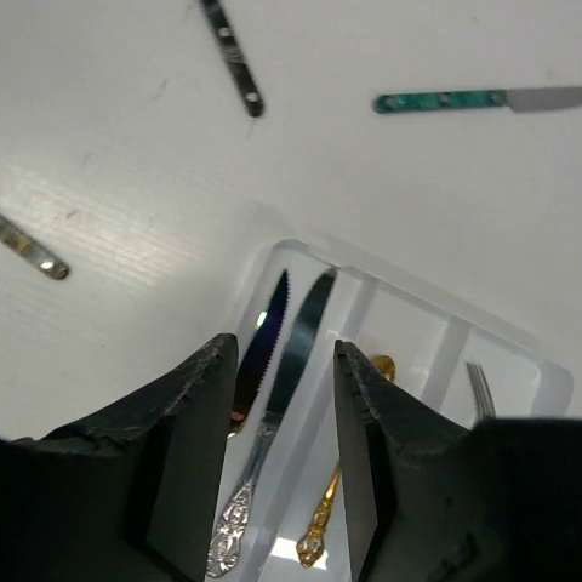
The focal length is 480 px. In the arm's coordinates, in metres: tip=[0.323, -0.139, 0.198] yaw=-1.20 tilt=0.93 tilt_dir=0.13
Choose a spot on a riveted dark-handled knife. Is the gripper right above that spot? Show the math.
Riveted dark-handled knife: at (260, 351)
Going straight down, the gripper lands at: (211, 321)
Offset right in the picture ≈ 0.033 m
Offset up in the picture ≈ -0.020 m
Picture right, in the arm's axes = (cos(yaw), sin(yaw)) = (cos(-1.20), sin(-1.20)) = (0.362, -0.932)
Picture up, in the arm's axes = (-sin(yaw), cos(yaw)) = (0.932, 0.362)
Move = offset right × picture right + offset up × picture up = 0.033 × (0.362, -0.932) + (-0.020) × (0.932, 0.362) = (-0.007, -0.038) m
Target = tip + move = (0.323, -0.139) + (-0.007, -0.038) = (0.316, -0.177) m
Length of the move = √((-0.007)² + (-0.038)²) = 0.039 m
Lined up (within 0.02 m)? 0.039 ≥ 0.02, so no
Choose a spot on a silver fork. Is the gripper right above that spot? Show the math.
Silver fork: at (484, 400)
Going straight down, the gripper lands at: (211, 321)
Offset right in the picture ≈ 0.215 m
Offset up in the picture ≈ -0.064 m
Picture right, in the arm's axes = (cos(yaw), sin(yaw)) = (cos(-1.20), sin(-1.20)) = (0.362, -0.932)
Picture up, in the arm's axes = (-sin(yaw), cos(yaw)) = (0.932, 0.362)
Move = offset right × picture right + offset up × picture up = 0.215 × (0.362, -0.932) + (-0.064) × (0.932, 0.362) = (0.018, -0.224) m
Target = tip + move = (0.323, -0.139) + (0.018, -0.224) = (0.341, -0.363) m
Length of the move = √(0.018² + (-0.224)²) = 0.225 m
Lined up (within 0.02 m)? 0.225 ≥ 0.02, so no
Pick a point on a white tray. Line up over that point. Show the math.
White tray: at (429, 342)
Going straight down, the gripper lands at: (211, 321)
Offset right in the picture ≈ 0.166 m
Offset up in the picture ≈ -0.016 m
Picture right, in the arm's axes = (cos(yaw), sin(yaw)) = (cos(-1.20), sin(-1.20)) = (0.362, -0.932)
Picture up, in the arm's axes = (-sin(yaw), cos(yaw)) = (0.932, 0.362)
Move = offset right × picture right + offset up × picture up = 0.166 × (0.362, -0.932) + (-0.016) × (0.932, 0.362) = (0.045, -0.161) m
Target = tip + move = (0.323, -0.139) + (0.045, -0.161) = (0.368, -0.300) m
Length of the move = √(0.045² + (-0.161)²) = 0.167 m
Lined up to begin with (within 0.02 m)? 0.167 ≥ 0.02, so no
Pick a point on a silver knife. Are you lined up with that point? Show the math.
Silver knife: at (551, 97)
Going straight down, the gripper lands at: (211, 321)
Offset right in the picture ≈ 0.278 m
Offset up in the picture ≈ 0.188 m
Picture right, in the arm's axes = (cos(yaw), sin(yaw)) = (cos(-1.20), sin(-1.20)) = (0.362, -0.932)
Picture up, in the arm's axes = (-sin(yaw), cos(yaw)) = (0.932, 0.362)
Move = offset right × picture right + offset up × picture up = 0.278 × (0.362, -0.932) + 0.188 × (0.932, 0.362) = (0.276, -0.191) m
Target = tip + move = (0.323, -0.139) + (0.276, -0.191) = (0.599, -0.330) m
Length of the move = √(0.276² + (-0.191)²) = 0.336 m
Lined up (within 0.02 m)? 0.336 ≥ 0.02, so no
